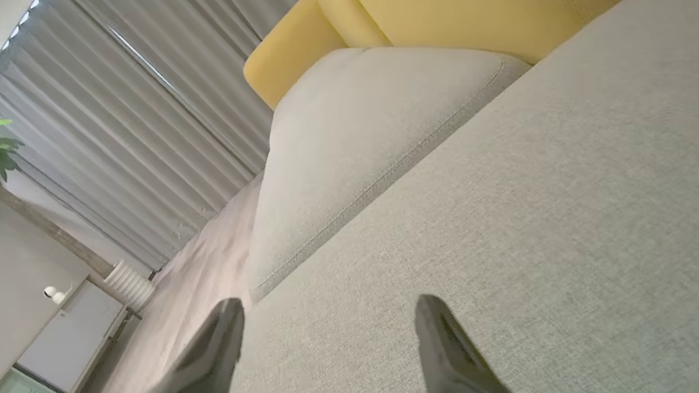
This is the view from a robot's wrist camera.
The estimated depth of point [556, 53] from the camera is 1.5ft.
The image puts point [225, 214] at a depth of 12.0ft.
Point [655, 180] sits 0.7ft from the camera.
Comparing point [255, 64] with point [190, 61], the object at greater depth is point [190, 61].
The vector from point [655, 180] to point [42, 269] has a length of 12.4ft.
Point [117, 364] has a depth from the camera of 8.4ft.
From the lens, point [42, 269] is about 9.9ft away.
